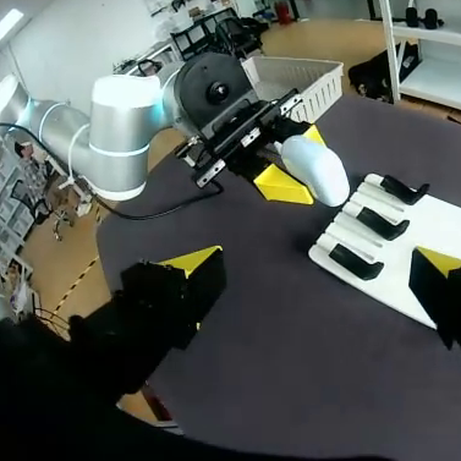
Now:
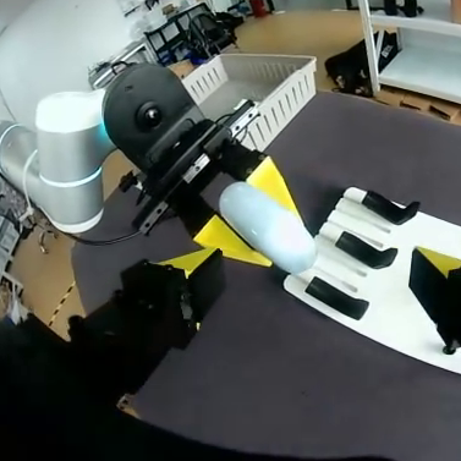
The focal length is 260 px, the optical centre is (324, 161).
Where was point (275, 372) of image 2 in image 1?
[294, 333]
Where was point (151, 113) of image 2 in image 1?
[220, 89]
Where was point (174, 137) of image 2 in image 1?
[232, 113]
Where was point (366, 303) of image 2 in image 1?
[381, 265]
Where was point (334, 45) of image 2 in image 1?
[357, 55]
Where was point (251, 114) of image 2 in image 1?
[296, 99]
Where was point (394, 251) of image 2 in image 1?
[406, 222]
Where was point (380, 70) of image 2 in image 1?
[401, 80]
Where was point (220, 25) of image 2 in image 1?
[246, 30]
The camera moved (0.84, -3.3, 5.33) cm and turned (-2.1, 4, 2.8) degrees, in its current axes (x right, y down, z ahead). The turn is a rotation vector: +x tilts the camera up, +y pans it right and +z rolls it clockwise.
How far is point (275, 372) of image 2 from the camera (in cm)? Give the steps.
Same point in image 1: (294, 333)
Lens distortion: too large to triangulate
Depth ≈ 20.9 cm
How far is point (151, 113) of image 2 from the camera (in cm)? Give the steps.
Same point in image 1: (220, 89)
Lens distortion: too large to triangulate
Depth ≈ 14.7 cm
